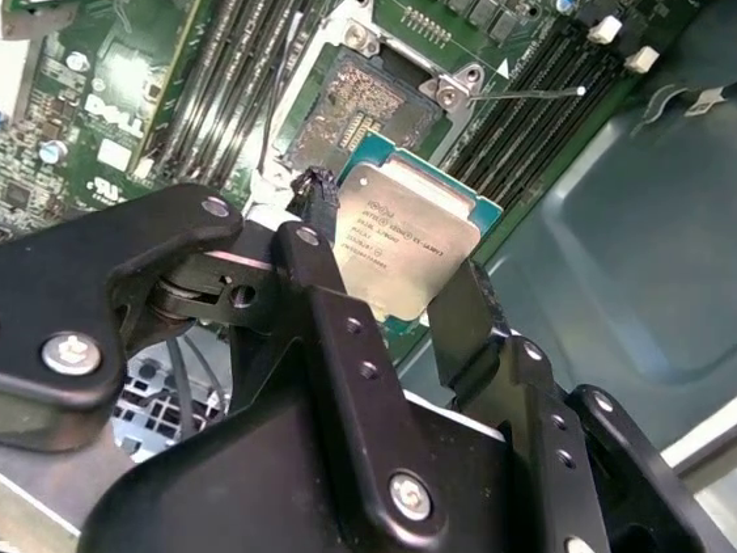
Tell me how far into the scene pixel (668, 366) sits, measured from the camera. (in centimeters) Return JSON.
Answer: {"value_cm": 15.2}
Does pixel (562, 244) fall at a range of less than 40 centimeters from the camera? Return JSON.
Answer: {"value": true}
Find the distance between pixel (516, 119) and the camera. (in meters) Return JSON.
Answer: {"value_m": 0.234}
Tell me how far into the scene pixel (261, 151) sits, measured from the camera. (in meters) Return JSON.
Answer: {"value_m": 0.238}
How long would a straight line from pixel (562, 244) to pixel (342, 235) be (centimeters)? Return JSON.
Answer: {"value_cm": 11.8}
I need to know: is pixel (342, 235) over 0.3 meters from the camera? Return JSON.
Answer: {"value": false}
